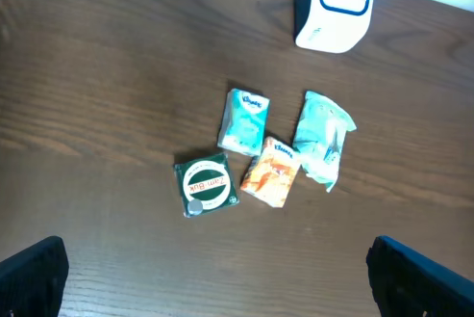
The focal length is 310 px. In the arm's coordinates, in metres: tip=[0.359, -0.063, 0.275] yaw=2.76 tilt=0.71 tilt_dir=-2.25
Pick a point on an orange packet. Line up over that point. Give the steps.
Orange packet: at (273, 169)
Where the gripper would land: (154, 224)
Offset right in the picture ≈ 0.135 m
Offset up in the picture ≈ 0.065 m
Picture right, in the arm's axes = (cos(yaw), sin(yaw)) = (cos(2.76), sin(2.76)) = (-0.928, 0.372)
Picture up, in the arm's axes = (-sin(yaw), cos(yaw)) = (-0.372, -0.928)
Move = offset right * picture right + offset up * picture up = 0.135 * (-0.928, 0.372) + 0.065 * (-0.372, -0.928) = (-0.149, -0.010) m
Goal = tip + move = (0.359, -0.063) + (-0.149, -0.010) = (0.210, -0.073) m
Length of the move = sqrt((-0.149)^2 + (-0.010)^2) = 0.149 m
Already lined up (within 0.02 m)? 0.149 >= 0.02, so no
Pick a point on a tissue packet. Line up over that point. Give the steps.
Tissue packet: at (324, 123)
Where the gripper would land: (154, 224)
Offset right in the picture ≈ 0.206 m
Offset up in the picture ≈ 0.126 m
Picture right, in the arm's axes = (cos(yaw), sin(yaw)) = (cos(2.76), sin(2.76)) = (-0.928, 0.372)
Picture up, in the arm's axes = (-sin(yaw), cos(yaw)) = (-0.372, -0.928)
Move = offset right * picture right + offset up * picture up = 0.206 * (-0.928, 0.372) + 0.126 * (-0.372, -0.928) = (-0.238, -0.040) m
Goal = tip + move = (0.359, -0.063) + (-0.238, -0.040) = (0.121, -0.103) m
Length of the move = sqrt((-0.238)^2 + (-0.040)^2) = 0.241 m
Already lined up (within 0.02 m)? 0.241 >= 0.02, so no
